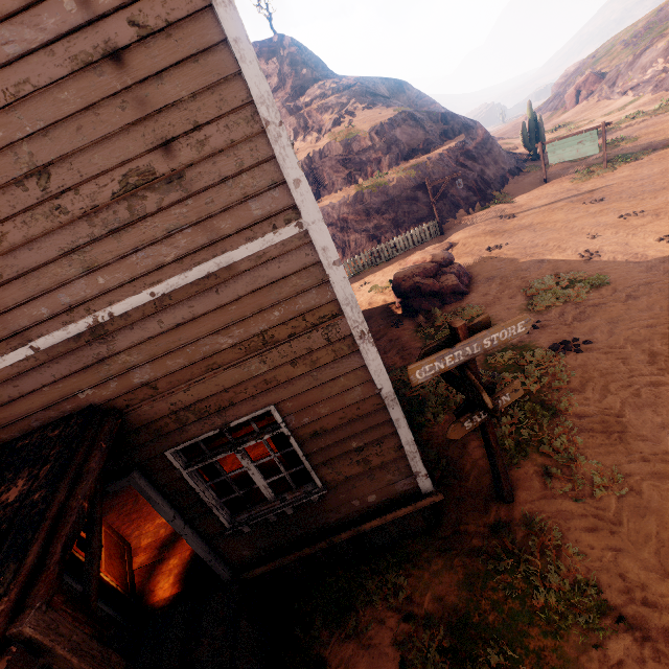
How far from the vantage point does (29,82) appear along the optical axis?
2531 mm

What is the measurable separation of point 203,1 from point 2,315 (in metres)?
3.22

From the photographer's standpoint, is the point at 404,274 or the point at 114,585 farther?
the point at 404,274

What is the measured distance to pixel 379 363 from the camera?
3.85 meters

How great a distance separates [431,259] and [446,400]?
6557 mm

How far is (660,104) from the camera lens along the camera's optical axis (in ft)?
80.9

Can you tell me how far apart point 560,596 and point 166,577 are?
18.3 feet

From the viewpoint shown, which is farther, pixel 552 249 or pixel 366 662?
pixel 552 249

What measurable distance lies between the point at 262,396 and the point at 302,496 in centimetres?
161

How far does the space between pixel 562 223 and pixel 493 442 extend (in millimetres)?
12787

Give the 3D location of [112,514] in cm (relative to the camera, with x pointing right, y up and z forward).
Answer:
(-484, -393, 729)

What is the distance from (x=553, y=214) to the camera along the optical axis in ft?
48.2

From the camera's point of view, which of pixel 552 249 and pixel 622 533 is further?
pixel 552 249

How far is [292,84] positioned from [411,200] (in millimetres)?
26715

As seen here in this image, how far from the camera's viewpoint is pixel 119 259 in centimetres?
310

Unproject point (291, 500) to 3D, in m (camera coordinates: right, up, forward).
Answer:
(-0.58, -2.20, 4.45)

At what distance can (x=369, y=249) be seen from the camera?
58.4ft

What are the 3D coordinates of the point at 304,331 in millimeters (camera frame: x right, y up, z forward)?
(-321, 28, 3609)

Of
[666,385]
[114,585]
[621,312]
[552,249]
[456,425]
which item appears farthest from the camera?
[552,249]

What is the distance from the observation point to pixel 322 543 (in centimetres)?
476

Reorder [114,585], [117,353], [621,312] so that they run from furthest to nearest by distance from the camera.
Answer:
1. [621,312]
2. [114,585]
3. [117,353]

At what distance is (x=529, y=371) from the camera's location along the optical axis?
23.7 ft

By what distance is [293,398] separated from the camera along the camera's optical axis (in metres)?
3.91
